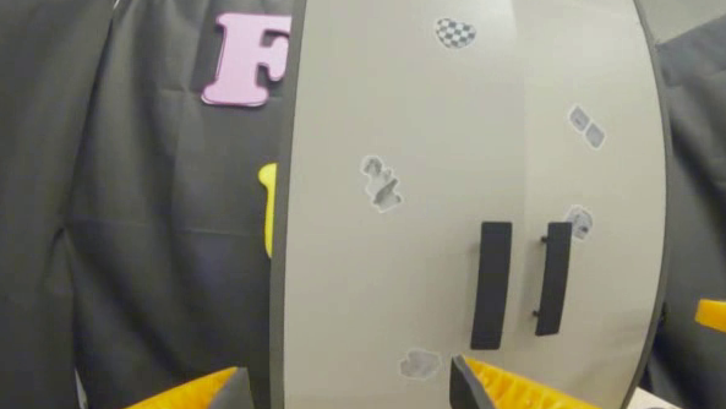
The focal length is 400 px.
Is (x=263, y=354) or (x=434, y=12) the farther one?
(x=263, y=354)

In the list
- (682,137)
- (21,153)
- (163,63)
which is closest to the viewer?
(21,153)

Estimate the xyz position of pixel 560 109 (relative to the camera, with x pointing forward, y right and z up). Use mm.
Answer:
(469, 269, 140)

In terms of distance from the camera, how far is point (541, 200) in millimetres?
461

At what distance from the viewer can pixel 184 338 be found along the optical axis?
0.868m

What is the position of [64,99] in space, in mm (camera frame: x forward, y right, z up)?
(759, -768, 288)

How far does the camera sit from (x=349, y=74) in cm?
44.7

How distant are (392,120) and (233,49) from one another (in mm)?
771

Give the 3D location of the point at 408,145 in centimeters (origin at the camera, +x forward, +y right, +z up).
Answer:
(44.9, 5.3, 7.8)

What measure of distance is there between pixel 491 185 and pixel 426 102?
139 millimetres

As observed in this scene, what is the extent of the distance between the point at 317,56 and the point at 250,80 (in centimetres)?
62.0

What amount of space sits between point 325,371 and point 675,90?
3.644 feet

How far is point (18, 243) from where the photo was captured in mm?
615

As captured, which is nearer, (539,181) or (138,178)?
(539,181)

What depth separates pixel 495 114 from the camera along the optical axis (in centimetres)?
46.0

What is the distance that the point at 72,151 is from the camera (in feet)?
2.641

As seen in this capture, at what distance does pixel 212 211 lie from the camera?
0.924 m

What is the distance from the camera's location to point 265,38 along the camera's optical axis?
1.009 m

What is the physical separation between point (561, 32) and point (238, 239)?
850 millimetres

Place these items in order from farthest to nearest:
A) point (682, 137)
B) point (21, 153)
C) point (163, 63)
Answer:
point (163, 63) > point (682, 137) > point (21, 153)

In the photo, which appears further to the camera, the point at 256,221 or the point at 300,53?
the point at 256,221

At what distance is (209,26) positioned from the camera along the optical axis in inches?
38.63

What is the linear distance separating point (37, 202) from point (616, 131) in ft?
3.771
